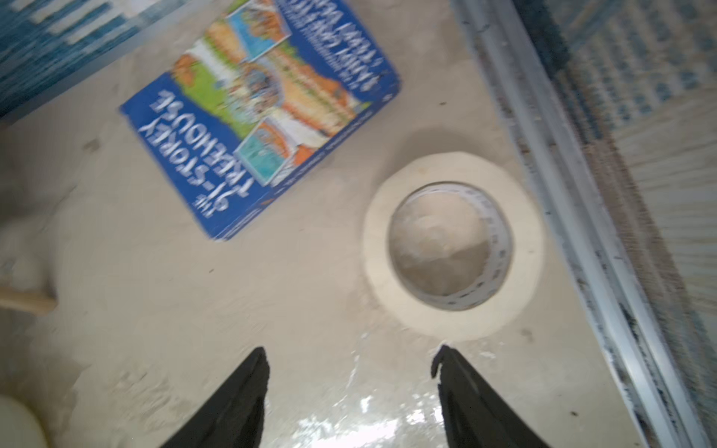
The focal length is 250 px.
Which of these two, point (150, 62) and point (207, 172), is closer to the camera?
point (207, 172)

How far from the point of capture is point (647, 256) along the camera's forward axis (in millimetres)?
207

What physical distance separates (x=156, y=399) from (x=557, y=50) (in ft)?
1.55

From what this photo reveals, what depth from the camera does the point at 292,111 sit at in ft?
0.66

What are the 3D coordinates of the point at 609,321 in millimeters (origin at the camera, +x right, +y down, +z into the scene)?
(204, 74, 200)

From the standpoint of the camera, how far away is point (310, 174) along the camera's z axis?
22.4 centimetres

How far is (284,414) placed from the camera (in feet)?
0.72

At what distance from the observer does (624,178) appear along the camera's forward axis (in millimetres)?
201

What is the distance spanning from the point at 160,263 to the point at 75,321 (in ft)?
0.38

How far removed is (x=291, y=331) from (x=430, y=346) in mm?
118

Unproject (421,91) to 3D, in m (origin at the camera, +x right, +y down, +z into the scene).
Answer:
(0.057, -0.102, 0.211)

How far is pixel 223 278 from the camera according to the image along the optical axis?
23.4 cm

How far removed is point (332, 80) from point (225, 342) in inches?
9.17

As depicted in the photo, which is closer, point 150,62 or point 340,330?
point 340,330

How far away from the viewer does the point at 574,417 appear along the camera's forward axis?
0.18m

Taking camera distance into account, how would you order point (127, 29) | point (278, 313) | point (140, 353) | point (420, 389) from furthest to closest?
point (127, 29) → point (140, 353) → point (278, 313) → point (420, 389)

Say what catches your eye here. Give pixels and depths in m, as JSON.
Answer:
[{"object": "book", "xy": [264, 112], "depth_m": 0.204}, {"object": "table", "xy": [155, 290], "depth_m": 0.246}]

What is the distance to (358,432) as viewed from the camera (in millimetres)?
209
